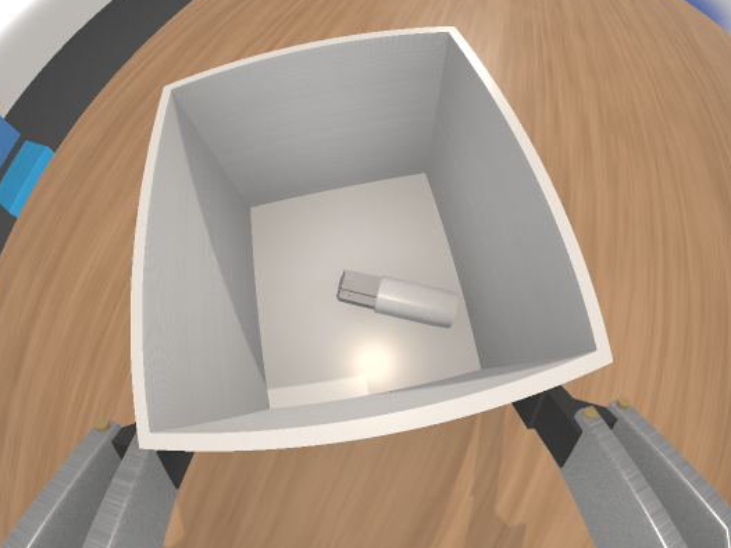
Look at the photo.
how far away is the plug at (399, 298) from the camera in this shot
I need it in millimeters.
122 mm.
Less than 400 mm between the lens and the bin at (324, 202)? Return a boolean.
True
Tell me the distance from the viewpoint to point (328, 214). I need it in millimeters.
150 mm.
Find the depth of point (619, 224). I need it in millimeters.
146 mm.
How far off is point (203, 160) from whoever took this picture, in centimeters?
10.1 cm.
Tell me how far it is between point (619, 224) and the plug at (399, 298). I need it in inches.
5.3 in.
